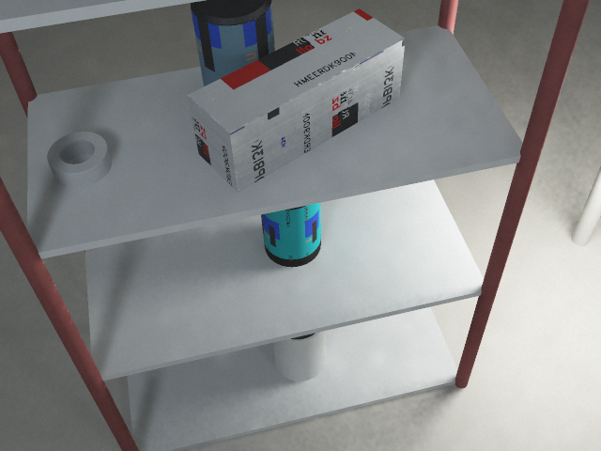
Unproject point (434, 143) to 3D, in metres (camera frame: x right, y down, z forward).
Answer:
(0.127, -0.078, 0.676)

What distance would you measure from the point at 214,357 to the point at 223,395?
0.202ft

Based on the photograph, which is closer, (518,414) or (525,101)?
(518,414)

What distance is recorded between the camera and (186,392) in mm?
1000

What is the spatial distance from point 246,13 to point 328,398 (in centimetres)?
56.3

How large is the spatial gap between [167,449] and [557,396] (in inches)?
21.13

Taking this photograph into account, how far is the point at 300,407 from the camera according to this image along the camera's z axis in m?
0.981

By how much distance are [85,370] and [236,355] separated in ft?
1.063

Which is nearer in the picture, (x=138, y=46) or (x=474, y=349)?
(x=474, y=349)

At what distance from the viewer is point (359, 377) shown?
1007 millimetres

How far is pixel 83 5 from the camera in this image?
45.0cm

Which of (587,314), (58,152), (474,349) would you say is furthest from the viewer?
(587,314)

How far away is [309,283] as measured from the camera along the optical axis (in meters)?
0.845

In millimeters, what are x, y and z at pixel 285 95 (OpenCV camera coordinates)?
(-13, -112, 615)

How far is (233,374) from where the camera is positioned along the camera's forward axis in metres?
1.016

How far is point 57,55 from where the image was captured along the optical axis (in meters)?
1.523

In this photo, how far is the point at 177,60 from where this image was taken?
150.0 centimetres
